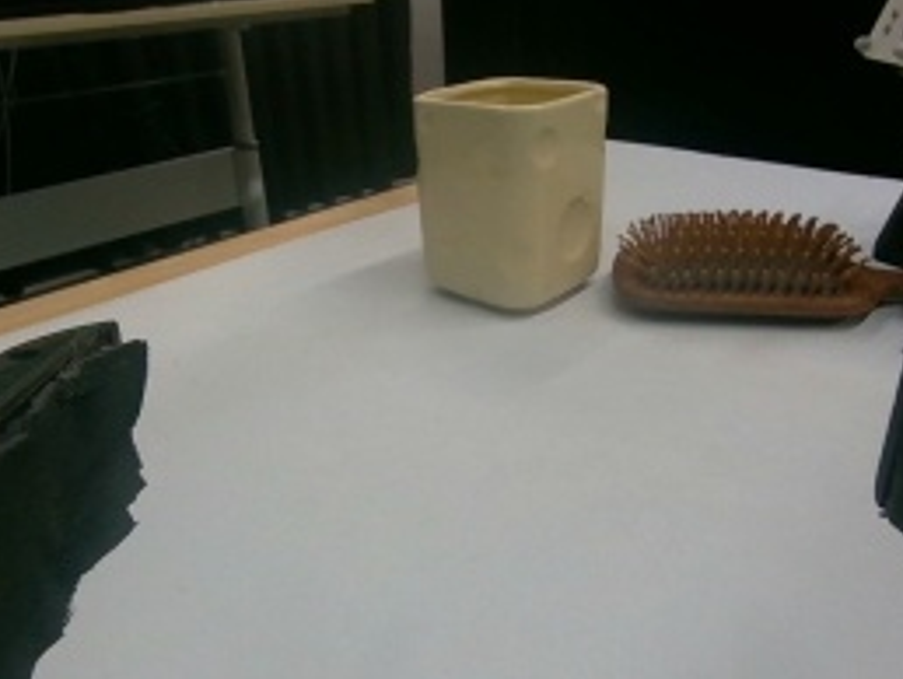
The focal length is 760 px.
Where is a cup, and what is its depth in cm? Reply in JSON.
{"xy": [516, 194], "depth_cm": 37.2}
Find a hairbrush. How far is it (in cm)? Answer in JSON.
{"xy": [747, 257], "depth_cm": 37.8}
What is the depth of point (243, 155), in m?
1.856
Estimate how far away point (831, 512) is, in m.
0.255
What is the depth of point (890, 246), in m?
0.416
